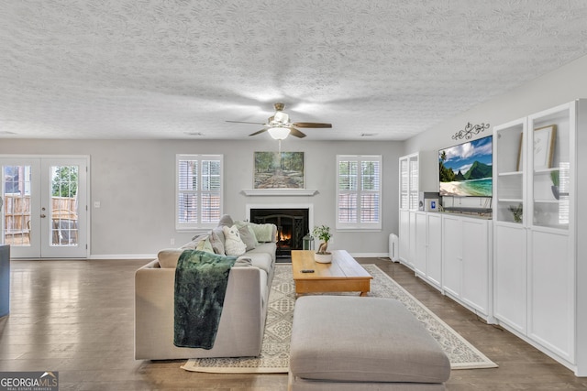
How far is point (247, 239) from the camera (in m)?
4.461
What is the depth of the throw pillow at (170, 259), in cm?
237.9
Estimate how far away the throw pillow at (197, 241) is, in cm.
317.0
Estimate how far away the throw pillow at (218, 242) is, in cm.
349.2
